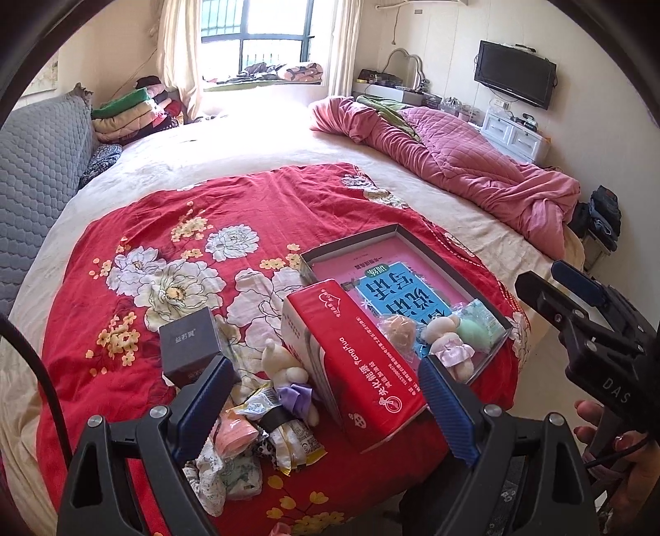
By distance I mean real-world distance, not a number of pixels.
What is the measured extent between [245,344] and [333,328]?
0.452 ft

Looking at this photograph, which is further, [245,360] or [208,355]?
[245,360]

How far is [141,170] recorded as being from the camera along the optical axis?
0.724 m

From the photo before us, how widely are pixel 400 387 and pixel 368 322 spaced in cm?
7.9

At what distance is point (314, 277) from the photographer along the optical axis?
0.374 meters

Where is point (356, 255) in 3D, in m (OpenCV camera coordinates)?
(0.051, -0.059, 0.447)

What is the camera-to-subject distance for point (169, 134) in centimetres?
109.2

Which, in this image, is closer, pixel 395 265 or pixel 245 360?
pixel 245 360

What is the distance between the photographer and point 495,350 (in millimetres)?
305

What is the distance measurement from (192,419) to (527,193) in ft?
3.145

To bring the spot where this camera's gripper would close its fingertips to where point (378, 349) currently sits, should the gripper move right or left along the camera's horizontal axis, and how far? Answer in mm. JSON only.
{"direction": "right", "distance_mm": 50}

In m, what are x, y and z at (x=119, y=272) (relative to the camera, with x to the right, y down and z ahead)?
(-0.416, -0.032, 0.378)

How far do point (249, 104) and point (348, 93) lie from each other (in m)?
1.197

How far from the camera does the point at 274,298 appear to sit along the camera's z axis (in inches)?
14.43

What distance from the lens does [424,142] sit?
83.7cm

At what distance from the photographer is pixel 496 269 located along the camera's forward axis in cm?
47.5

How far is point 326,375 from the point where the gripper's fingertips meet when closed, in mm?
111

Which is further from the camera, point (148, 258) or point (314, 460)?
point (148, 258)

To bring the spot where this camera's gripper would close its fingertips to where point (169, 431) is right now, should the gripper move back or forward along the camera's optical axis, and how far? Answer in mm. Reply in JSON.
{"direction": "back", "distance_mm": 68}

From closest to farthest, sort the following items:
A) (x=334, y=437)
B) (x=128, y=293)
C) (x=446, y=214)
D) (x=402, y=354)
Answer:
(x=334, y=437) → (x=402, y=354) → (x=128, y=293) → (x=446, y=214)

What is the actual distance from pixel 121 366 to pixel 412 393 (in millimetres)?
380

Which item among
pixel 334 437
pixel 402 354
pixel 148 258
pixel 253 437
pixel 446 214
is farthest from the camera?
pixel 446 214

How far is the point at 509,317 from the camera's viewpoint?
1.244 ft

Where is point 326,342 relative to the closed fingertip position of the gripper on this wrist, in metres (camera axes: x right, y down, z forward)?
(-0.001, 0.016, 0.106)

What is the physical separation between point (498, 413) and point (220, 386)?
0.111 meters

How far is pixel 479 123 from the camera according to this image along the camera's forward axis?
5.602 ft

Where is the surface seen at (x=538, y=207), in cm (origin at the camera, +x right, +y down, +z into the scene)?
(67.9, -26.0, 57.0)
